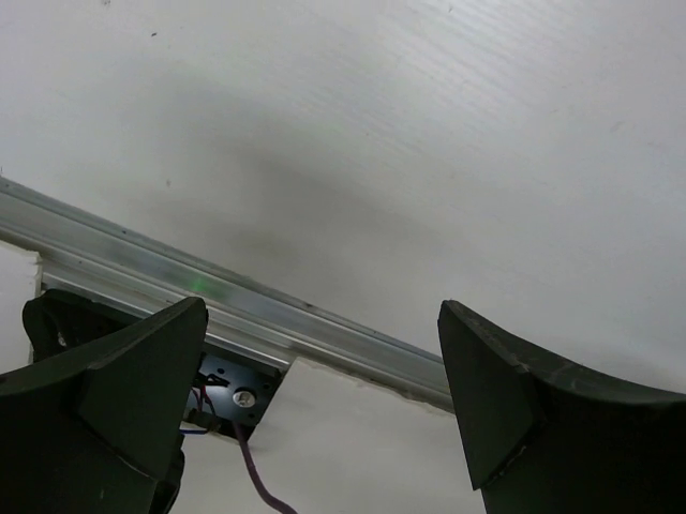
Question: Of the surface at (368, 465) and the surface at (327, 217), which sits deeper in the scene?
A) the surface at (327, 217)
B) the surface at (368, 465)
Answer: B) the surface at (368, 465)

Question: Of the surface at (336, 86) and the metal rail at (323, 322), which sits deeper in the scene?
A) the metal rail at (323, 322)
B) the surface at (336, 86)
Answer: A) the metal rail at (323, 322)

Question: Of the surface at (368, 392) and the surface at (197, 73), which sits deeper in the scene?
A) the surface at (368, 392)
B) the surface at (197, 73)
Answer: A) the surface at (368, 392)

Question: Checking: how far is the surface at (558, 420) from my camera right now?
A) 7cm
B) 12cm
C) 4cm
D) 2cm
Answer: A) 7cm

